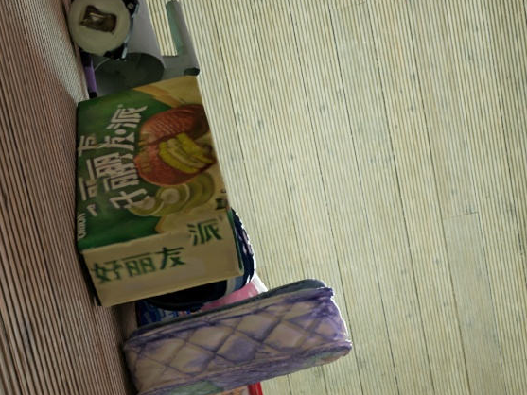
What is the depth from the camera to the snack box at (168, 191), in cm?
71.4
